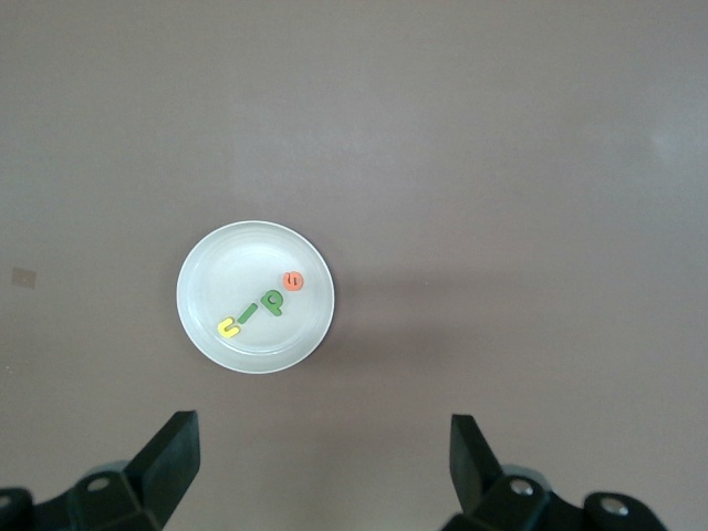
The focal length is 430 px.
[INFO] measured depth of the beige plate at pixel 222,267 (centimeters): 55.3
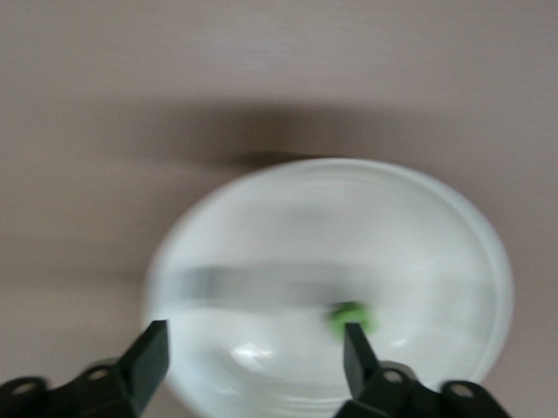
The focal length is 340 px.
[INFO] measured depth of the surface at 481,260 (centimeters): 17.8
